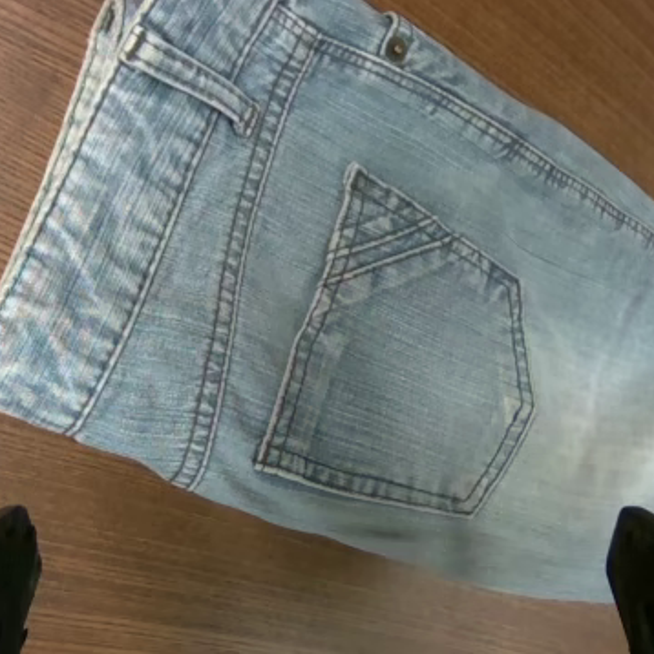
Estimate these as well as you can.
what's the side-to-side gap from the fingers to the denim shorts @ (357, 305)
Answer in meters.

right: 0.013 m

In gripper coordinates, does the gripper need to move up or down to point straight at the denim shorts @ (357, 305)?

down

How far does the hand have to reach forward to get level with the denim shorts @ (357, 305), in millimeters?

158 mm

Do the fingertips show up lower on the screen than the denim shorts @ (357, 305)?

yes

